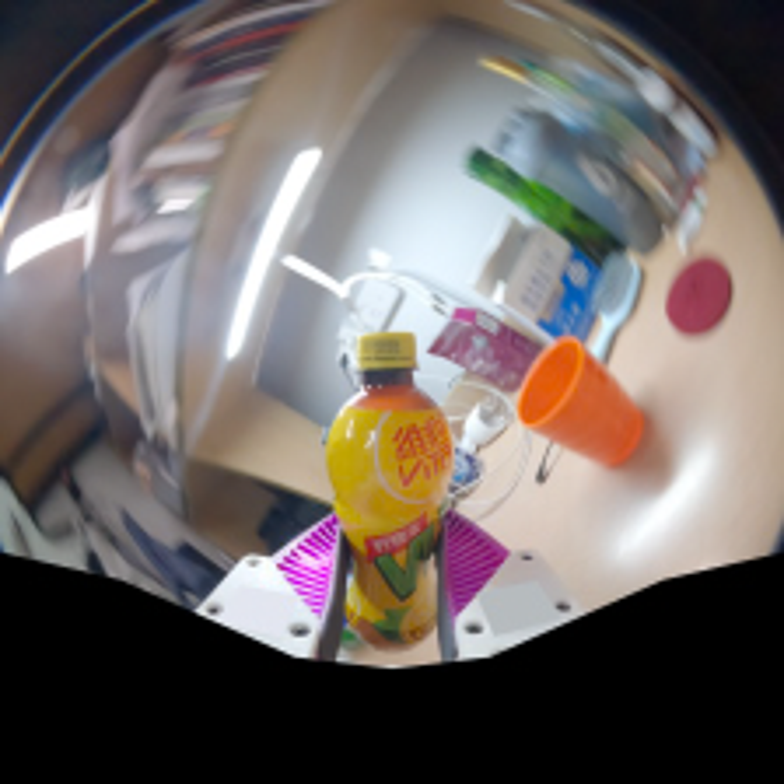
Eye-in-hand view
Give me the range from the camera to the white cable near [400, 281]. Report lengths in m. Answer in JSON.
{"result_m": 0.597}
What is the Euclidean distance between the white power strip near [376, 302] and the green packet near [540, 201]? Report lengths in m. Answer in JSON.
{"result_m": 0.392}
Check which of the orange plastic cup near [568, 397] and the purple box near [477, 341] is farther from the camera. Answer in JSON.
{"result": "purple box"}
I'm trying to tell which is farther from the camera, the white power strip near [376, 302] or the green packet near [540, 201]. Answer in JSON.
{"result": "white power strip"}
